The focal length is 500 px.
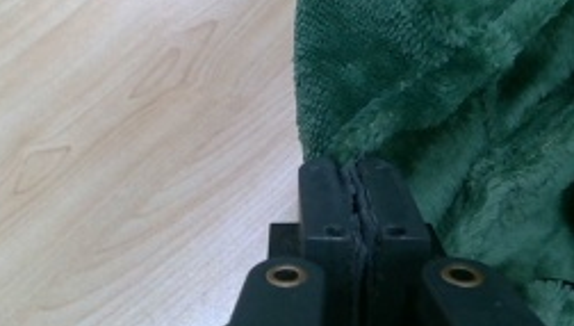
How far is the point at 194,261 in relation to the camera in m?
0.215

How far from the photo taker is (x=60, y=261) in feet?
0.706

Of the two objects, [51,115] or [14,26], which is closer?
[51,115]

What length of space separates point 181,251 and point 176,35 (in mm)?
117

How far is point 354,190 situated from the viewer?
9.6 cm

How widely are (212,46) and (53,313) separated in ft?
0.482

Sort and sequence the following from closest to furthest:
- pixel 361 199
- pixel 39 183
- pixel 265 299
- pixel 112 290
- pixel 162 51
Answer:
pixel 265 299 → pixel 361 199 → pixel 112 290 → pixel 39 183 → pixel 162 51

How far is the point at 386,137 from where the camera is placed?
0.109 metres

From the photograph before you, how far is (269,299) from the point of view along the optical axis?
0.067 metres

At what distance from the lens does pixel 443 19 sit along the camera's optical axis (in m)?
0.095

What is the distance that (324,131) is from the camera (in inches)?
4.41

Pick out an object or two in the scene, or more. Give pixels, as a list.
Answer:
- fleece [495, 101]

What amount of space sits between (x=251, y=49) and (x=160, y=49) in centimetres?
4.8

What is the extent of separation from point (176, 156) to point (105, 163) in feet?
0.109

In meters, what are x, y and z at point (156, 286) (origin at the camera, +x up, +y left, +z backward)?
(-0.052, 0.056, -0.210)

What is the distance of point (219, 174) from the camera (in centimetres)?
23.1

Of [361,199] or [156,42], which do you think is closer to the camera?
[361,199]

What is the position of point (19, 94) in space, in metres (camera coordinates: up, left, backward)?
(0.034, 0.135, -0.250)
